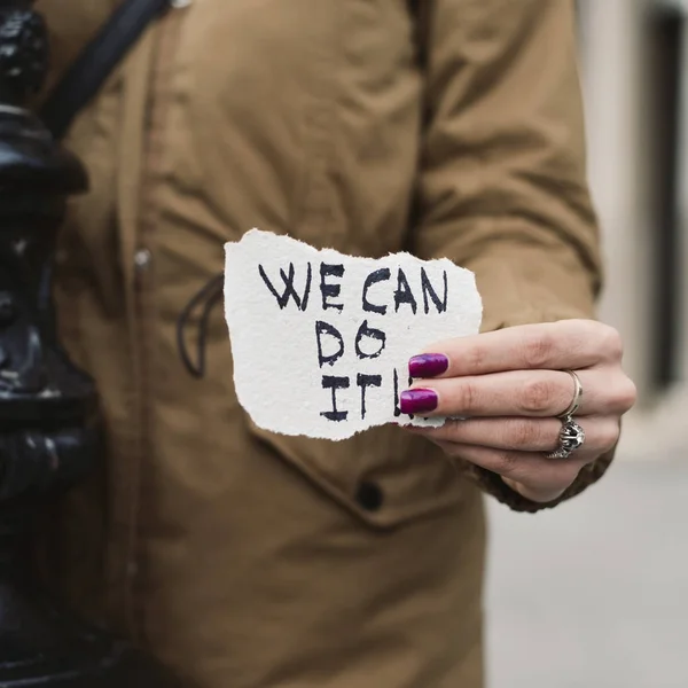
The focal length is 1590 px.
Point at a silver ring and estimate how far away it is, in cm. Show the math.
Pixel: (575, 399)
Opposite edges: (569, 417), (577, 375)
Apparent size = √((577 - 569)² + (417 - 375)²) = 43 px
Real size ≈ 1.7 cm
Depth = focal length × real size / apparent size = 1590 × 1.7 / 43 = 62.9 cm
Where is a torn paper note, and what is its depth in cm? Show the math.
Pixel: (335, 330)
Opposite edges: (232, 344), (479, 312)
Apparent size = √((479 - 232)² + (344 - 312)²) = 249 px
Real size ≈ 9.4 cm
Depth = focal length × real size / apparent size = 1590 × 9.4 / 249 = 60.0 cm
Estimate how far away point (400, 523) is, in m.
0.752
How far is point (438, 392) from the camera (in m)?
0.600
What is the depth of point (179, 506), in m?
0.728
